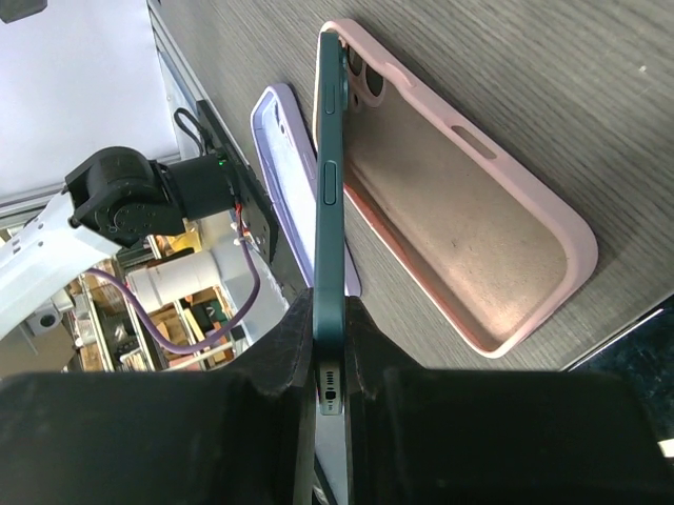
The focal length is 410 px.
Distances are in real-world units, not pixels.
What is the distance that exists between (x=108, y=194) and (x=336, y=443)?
1.190 feet

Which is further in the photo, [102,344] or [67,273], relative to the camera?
[102,344]

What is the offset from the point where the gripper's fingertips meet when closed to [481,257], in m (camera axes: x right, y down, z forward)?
(0.058, -0.016, 0.009)

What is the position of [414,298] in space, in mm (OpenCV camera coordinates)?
(40, 24, 219)

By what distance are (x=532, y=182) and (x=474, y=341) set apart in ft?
0.24

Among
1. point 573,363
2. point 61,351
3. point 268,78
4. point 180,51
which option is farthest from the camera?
point 61,351

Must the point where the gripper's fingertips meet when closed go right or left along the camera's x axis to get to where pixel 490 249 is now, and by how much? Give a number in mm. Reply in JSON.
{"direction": "right", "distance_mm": 59}

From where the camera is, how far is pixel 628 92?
98mm

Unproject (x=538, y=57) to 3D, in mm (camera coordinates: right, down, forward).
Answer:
(56, -55, 114)

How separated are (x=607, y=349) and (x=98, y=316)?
4.42 m

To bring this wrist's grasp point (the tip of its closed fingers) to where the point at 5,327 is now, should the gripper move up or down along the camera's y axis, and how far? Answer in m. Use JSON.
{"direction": "down", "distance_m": 0.054}

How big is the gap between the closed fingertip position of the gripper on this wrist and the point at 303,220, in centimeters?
16.8

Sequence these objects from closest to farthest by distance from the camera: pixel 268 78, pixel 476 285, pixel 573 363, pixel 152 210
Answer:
pixel 573 363 → pixel 476 285 → pixel 268 78 → pixel 152 210

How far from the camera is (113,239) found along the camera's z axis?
1.243 ft

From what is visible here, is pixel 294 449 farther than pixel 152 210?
No

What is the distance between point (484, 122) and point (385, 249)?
10.2 cm

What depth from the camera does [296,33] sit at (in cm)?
23.0

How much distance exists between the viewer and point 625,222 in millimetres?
109

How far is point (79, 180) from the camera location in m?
0.37

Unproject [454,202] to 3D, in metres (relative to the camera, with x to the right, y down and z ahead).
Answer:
(0.046, -0.020, 0.164)

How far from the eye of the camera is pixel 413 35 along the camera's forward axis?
6.02 inches

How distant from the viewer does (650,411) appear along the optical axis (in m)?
0.11

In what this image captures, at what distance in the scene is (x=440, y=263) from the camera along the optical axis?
184mm

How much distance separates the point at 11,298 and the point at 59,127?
0.36 metres

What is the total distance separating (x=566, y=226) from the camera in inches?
4.41

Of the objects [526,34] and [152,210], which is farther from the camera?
[152,210]

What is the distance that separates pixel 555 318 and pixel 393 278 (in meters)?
0.10
